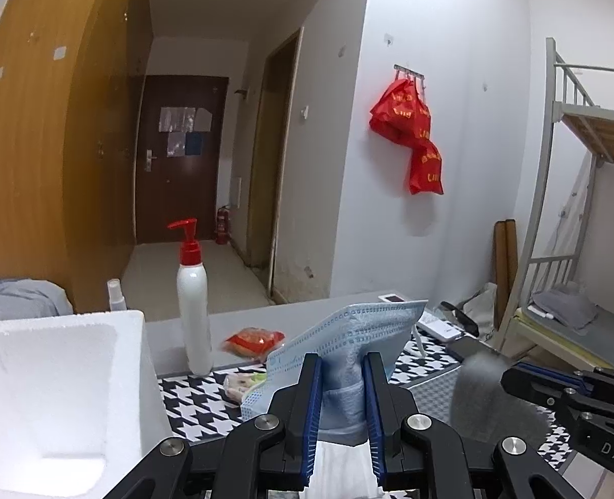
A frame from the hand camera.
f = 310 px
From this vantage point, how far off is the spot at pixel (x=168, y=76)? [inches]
121.7 inches

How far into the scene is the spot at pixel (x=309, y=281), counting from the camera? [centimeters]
179.1 centimeters

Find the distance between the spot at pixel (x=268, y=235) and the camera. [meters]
2.952 meters

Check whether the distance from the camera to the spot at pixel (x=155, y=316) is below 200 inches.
yes

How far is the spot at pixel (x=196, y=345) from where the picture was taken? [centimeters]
36.4 centimeters

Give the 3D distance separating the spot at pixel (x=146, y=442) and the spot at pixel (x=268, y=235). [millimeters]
2863 millimeters

